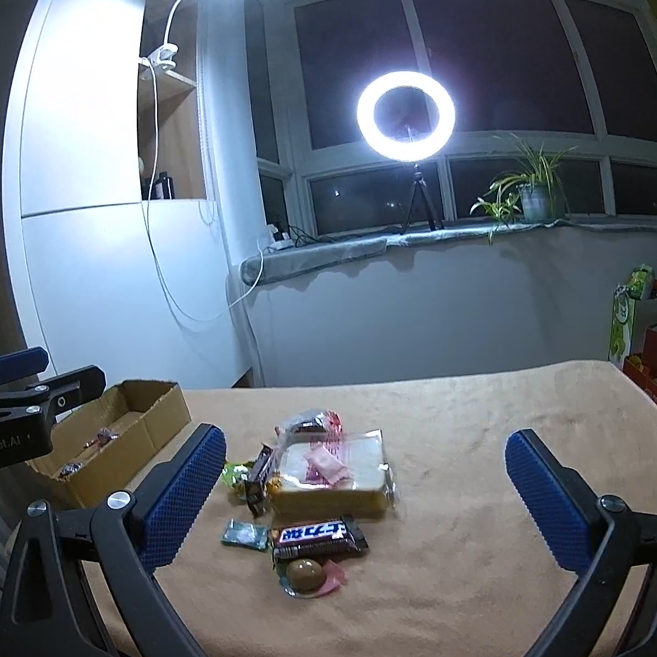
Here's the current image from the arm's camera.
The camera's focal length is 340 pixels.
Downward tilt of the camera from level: 16°
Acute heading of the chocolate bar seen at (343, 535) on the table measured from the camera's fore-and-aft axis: 74°
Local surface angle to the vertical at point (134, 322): 1°
